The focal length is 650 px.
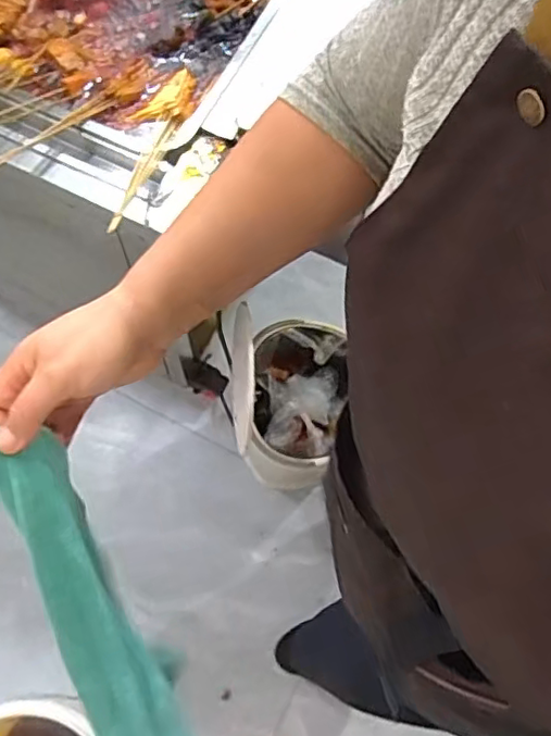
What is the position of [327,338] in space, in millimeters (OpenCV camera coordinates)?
(94, -55, 1158)

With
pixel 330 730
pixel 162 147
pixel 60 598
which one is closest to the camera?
pixel 60 598

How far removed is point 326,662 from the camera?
112.1 cm

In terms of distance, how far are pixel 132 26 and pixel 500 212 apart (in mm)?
738

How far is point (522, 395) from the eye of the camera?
233 mm

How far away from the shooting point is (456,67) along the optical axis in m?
0.24

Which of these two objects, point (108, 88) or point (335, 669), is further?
point (335, 669)

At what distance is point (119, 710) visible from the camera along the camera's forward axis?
0.42m

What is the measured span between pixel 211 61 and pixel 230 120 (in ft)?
0.37

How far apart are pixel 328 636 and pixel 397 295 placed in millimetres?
986

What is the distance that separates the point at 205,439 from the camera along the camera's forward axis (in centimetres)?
144.7

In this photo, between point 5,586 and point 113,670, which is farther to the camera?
point 5,586

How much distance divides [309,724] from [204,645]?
239mm

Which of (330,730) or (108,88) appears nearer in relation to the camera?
(108,88)

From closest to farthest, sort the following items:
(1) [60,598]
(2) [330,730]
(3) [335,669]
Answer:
(1) [60,598]
(3) [335,669]
(2) [330,730]

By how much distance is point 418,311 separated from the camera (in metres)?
0.27

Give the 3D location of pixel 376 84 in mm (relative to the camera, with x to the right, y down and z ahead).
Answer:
(59, -165, 358)

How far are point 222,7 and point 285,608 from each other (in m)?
1.11

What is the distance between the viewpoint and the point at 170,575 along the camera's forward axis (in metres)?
1.35

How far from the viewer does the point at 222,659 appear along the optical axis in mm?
1326

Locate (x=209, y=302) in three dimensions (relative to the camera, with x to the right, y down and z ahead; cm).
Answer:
(-4.7, -4.7, 45.8)

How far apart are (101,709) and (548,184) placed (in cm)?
38.9

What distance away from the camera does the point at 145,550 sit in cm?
136.0
